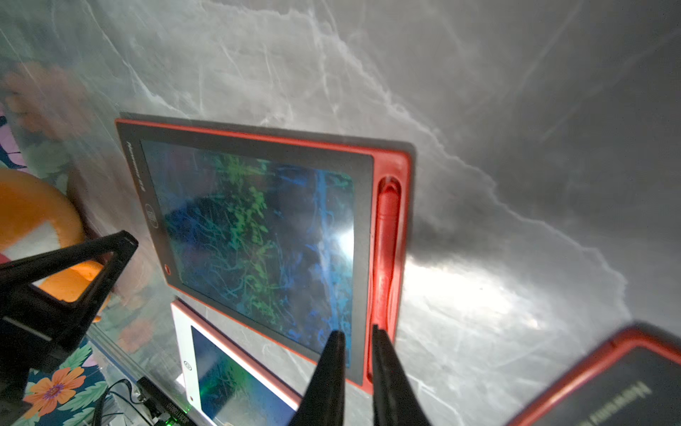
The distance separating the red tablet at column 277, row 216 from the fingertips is 7 cm.
